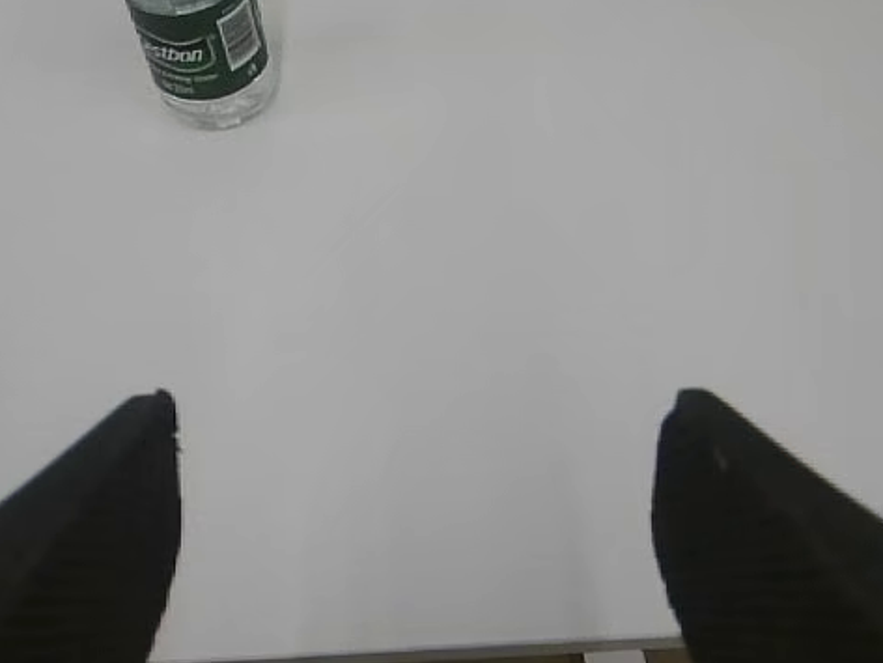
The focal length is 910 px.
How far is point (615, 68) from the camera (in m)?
0.475
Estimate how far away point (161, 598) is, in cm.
11.1
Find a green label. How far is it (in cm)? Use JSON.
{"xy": [204, 53], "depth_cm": 41.7}
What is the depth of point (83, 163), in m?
0.452
